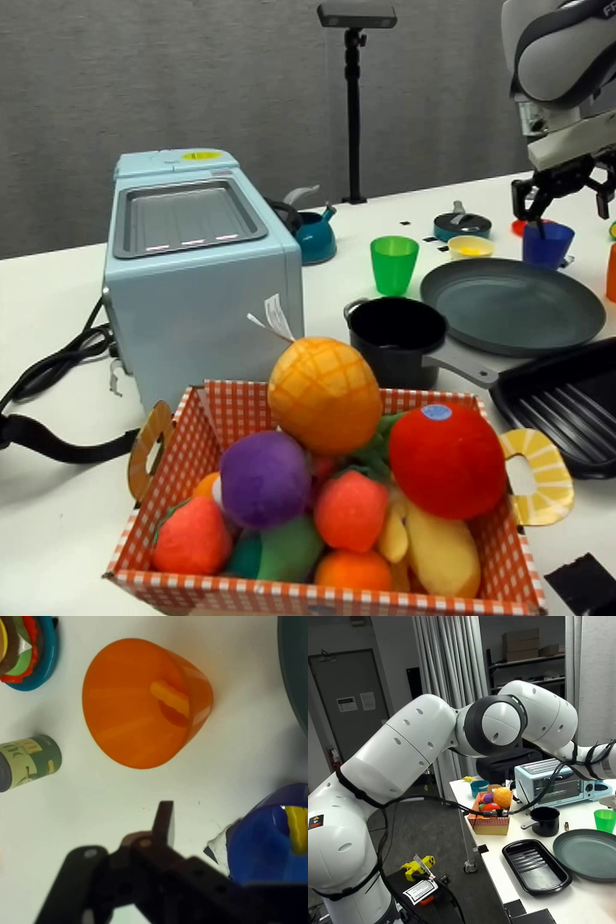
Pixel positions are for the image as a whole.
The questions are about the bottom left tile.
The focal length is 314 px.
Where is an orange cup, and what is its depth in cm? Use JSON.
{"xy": [139, 706], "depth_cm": 25.1}
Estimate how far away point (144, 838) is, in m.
0.117
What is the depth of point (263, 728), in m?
0.246
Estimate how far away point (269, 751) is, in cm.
24.9
